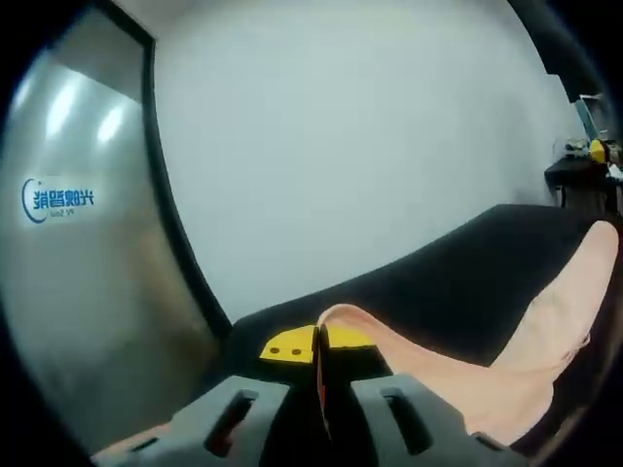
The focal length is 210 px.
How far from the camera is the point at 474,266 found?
400mm

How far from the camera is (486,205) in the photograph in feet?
2.223

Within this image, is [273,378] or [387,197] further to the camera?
[387,197]

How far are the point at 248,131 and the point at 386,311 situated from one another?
2.224ft

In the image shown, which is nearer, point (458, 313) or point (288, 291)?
point (458, 313)

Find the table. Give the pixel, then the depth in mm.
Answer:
[458,282], 384 mm

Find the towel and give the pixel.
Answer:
[526,360]

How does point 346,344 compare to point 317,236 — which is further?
point 317,236

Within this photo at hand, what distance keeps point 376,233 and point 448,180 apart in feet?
1.214

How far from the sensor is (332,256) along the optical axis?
68.0 centimetres

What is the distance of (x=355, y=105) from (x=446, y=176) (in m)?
0.431

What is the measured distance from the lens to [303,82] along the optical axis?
1.949 ft

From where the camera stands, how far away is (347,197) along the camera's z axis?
0.656 m

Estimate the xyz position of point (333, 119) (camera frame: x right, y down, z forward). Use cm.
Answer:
(5.8, -39.4, 61.9)

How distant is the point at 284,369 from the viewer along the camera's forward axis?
2.66 inches

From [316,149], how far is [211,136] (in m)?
0.380

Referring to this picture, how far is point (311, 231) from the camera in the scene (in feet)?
2.181

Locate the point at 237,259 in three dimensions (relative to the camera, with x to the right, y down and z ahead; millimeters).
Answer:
(-269, 82, 663)

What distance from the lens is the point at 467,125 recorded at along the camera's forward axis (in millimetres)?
616
